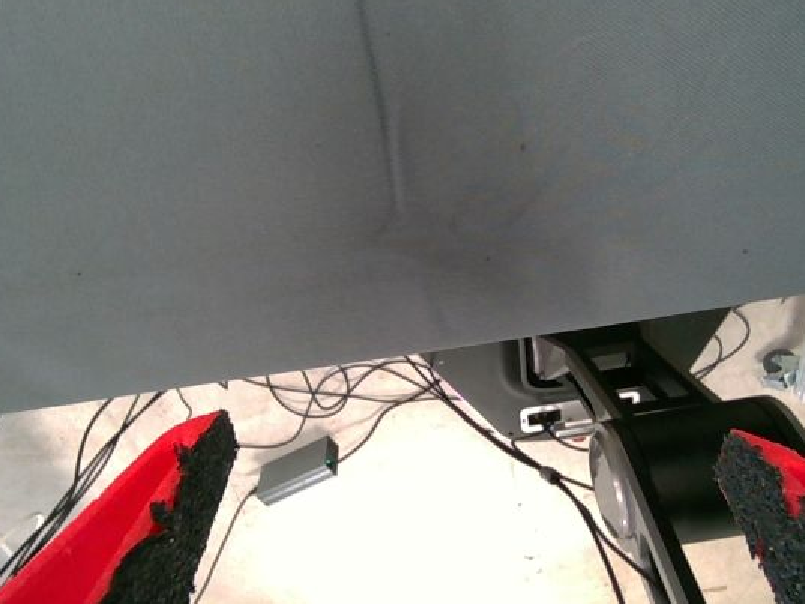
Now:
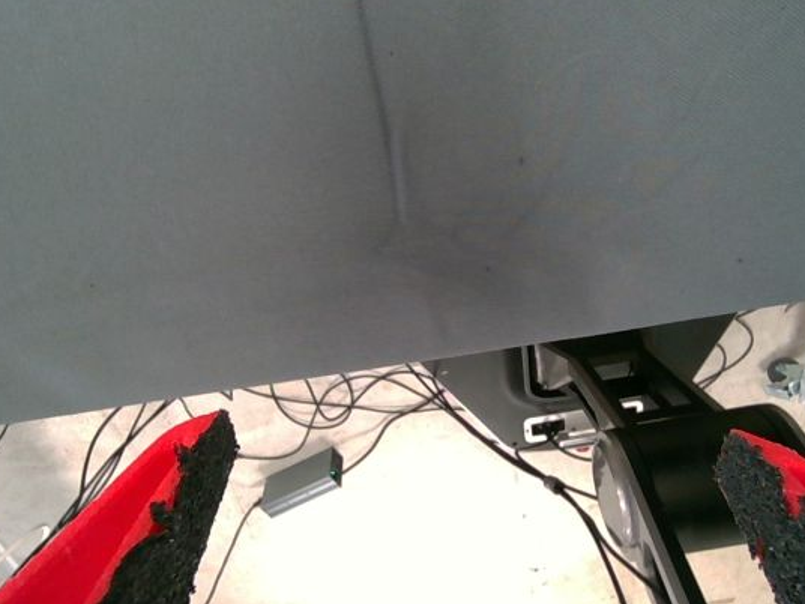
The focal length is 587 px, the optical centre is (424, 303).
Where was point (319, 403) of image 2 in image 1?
[314, 392]
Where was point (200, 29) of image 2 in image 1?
[189, 6]
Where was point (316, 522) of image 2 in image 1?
[311, 510]
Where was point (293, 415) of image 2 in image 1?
[289, 404]
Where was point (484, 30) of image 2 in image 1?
[485, 10]
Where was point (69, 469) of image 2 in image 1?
[64, 457]
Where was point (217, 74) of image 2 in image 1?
[206, 54]
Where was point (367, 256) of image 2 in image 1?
[363, 245]
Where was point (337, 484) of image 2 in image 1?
[332, 473]
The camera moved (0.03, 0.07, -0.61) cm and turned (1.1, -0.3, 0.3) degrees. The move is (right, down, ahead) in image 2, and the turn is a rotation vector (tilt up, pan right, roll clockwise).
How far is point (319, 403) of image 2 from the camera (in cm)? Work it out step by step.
Match in image 1: (314, 392)
Lens distortion: small
Corrected for the turn = (314, 392) rotated by (-1.1, 0.3, -0.3) degrees = (317, 404)
Disparity in x = 317 - 319 = -2 px, too small to triangulate
Depth ≈ 138.5 cm
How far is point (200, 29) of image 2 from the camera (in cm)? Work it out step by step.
Match in image 1: (189, 6)
Lens distortion: small
Corrected for the turn = (189, 6) rotated by (-1.1, 0.3, -0.3) degrees = (193, 22)
Disparity in x = 193 - 200 = -7 px, too small to triangulate
Depth ≈ 18.5 cm
